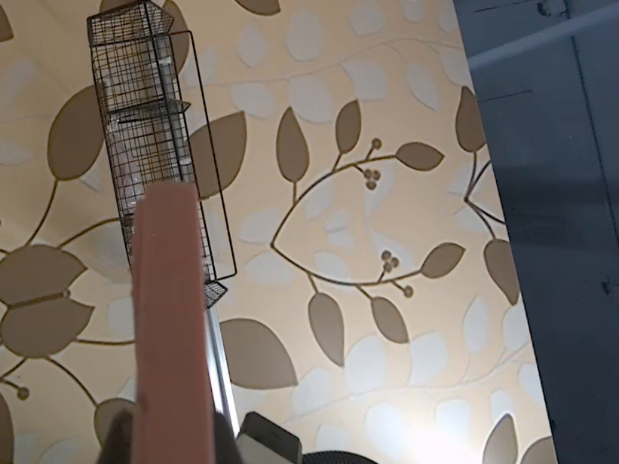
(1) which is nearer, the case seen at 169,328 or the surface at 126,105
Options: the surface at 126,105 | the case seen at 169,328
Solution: the case seen at 169,328
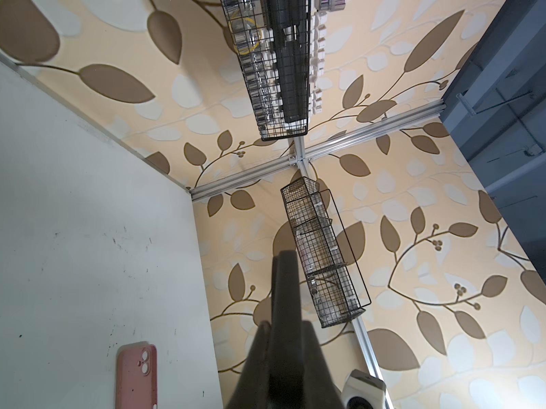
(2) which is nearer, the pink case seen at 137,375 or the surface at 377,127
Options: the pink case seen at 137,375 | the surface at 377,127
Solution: the pink case seen at 137,375
